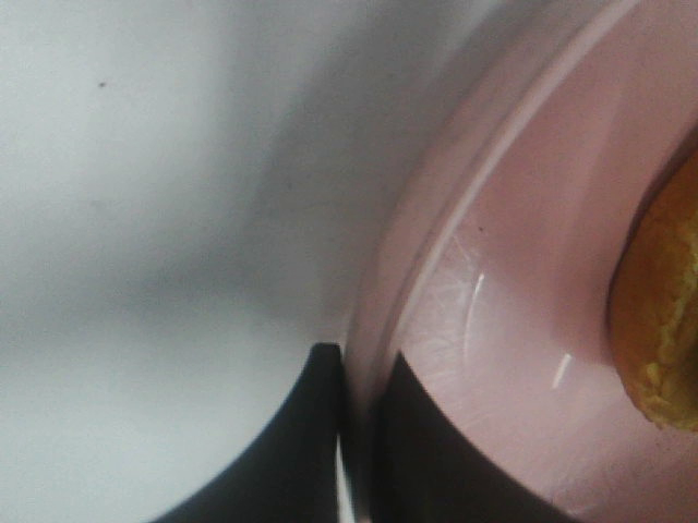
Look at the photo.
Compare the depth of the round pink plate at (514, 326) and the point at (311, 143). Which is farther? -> the round pink plate at (514, 326)
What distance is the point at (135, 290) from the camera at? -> 4.7 inches
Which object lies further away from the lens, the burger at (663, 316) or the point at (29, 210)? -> the burger at (663, 316)
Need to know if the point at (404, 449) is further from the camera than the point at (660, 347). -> no
